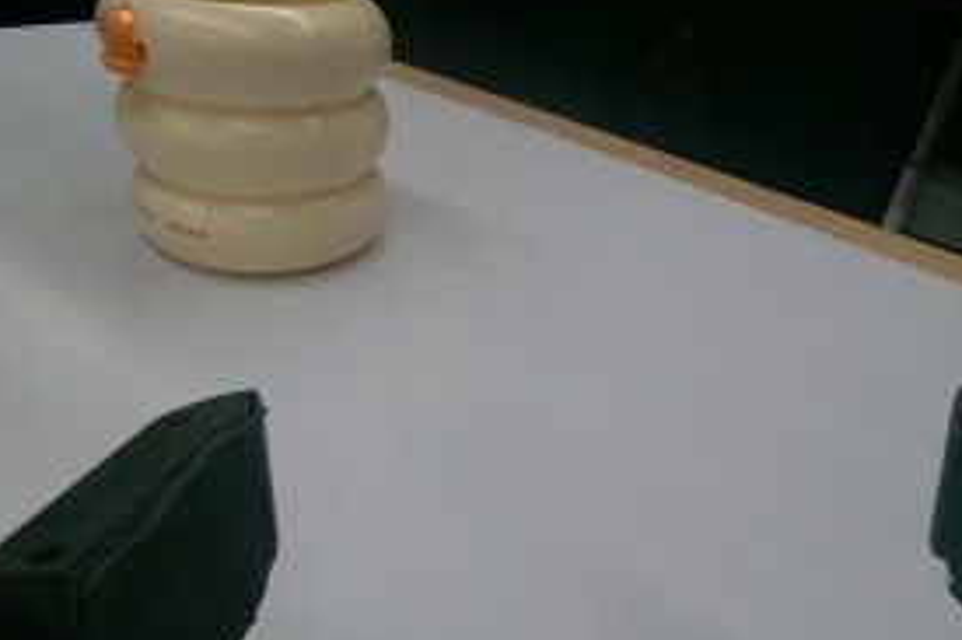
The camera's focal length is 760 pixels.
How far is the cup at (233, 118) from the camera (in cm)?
27.4
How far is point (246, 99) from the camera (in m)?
0.261
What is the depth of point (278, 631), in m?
0.174
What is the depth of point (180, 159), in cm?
27.0
